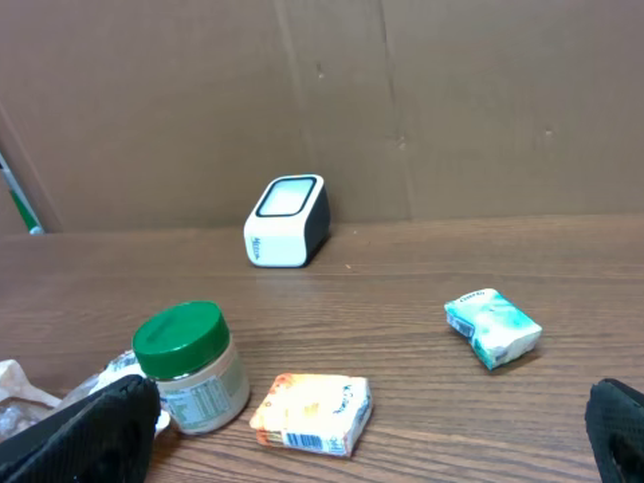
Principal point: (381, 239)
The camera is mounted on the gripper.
Operator: What translation vector, in inches, points from the camera to the green-lidded jar? Axes: x right, y up, z backward.
Robot: (-5.4, -3.0, -12.0)
Operator: What would the coordinates of the pale green pouch be in the camera's reference frame (x right, y up, z backward), in inches?
Robot: (3.7, -2.8, -13.6)
